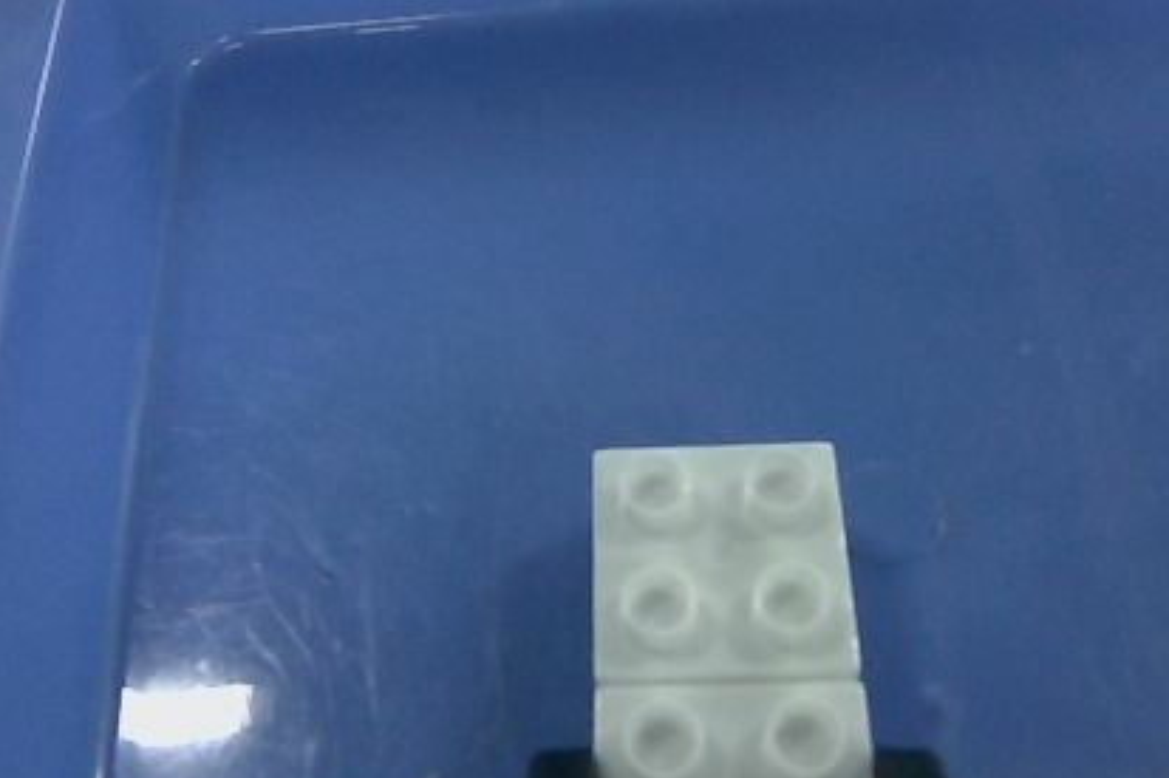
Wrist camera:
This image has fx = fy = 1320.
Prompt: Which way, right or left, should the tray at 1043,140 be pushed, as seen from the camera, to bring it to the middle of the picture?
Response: Left

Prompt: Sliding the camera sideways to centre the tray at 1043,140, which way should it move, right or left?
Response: Right

